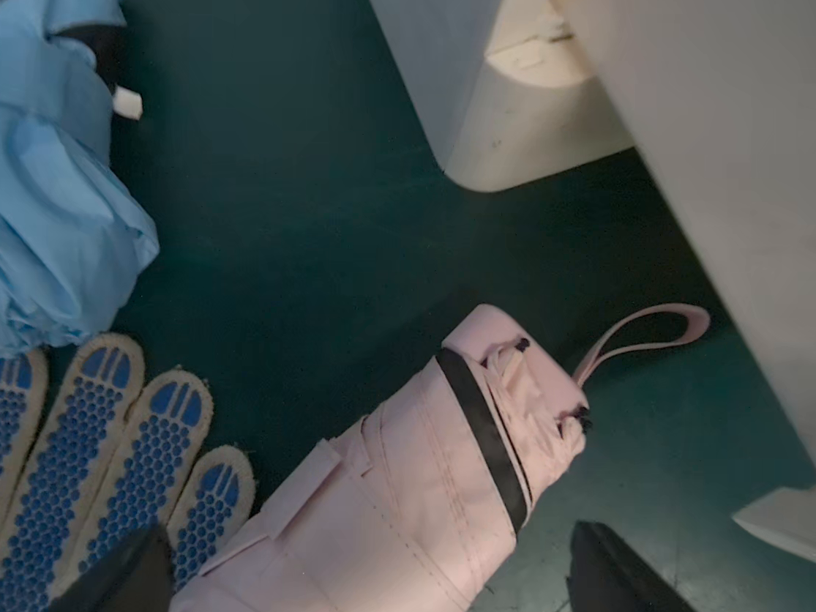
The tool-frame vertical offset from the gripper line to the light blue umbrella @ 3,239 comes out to 1.0 inches up.
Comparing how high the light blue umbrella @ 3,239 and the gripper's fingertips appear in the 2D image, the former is higher.
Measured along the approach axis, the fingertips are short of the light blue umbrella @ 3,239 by 2.9 inches.
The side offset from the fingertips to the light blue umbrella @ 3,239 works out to 4.4 inches left.
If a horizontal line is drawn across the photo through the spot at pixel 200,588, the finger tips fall above it.
